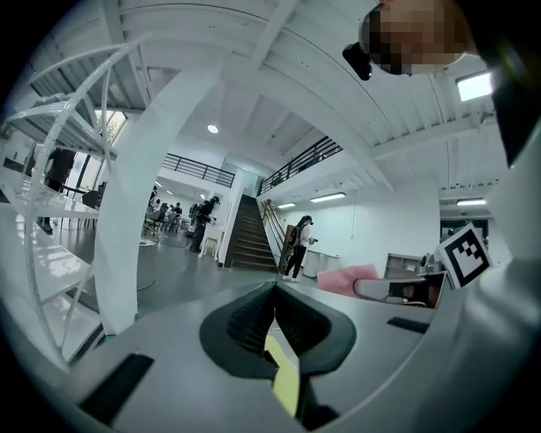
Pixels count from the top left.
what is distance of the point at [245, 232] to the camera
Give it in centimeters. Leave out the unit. 389.2
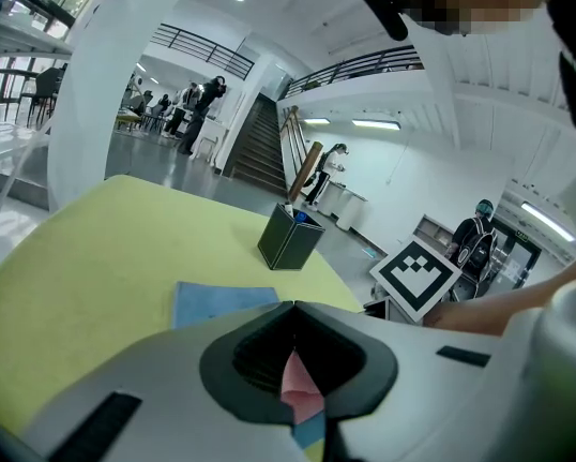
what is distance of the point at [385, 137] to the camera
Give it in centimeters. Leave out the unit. 289.7
